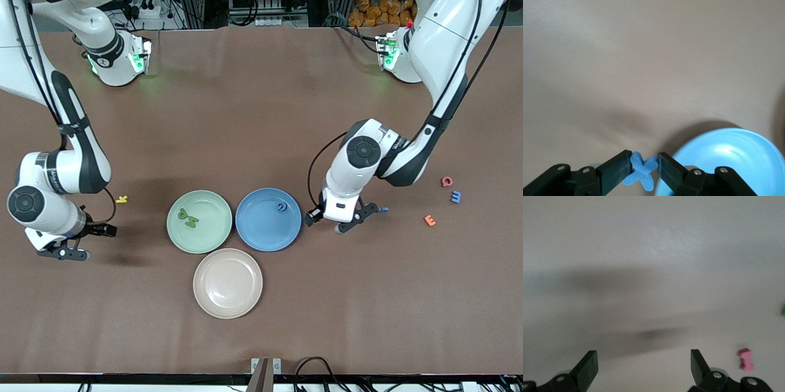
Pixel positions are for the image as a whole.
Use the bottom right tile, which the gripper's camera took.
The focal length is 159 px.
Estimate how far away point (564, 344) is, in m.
0.201
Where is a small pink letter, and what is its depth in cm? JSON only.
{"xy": [745, 359], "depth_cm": 22.7}
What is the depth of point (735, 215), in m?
0.192
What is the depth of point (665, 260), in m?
0.194
